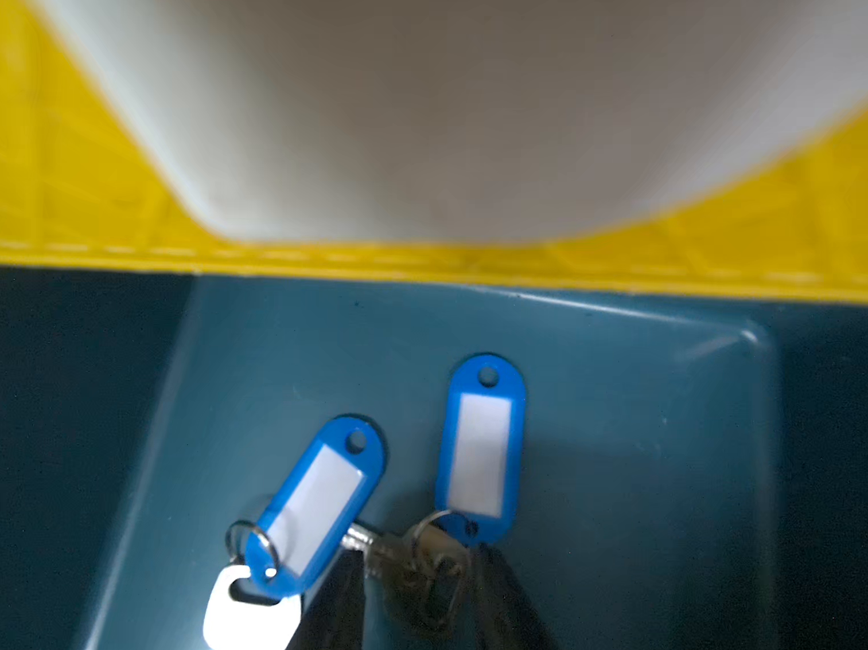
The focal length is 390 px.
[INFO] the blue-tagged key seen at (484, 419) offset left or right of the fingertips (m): 0.02 right
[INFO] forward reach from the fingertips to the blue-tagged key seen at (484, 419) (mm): 32
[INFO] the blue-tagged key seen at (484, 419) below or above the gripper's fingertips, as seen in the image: above
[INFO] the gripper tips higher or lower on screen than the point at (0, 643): higher
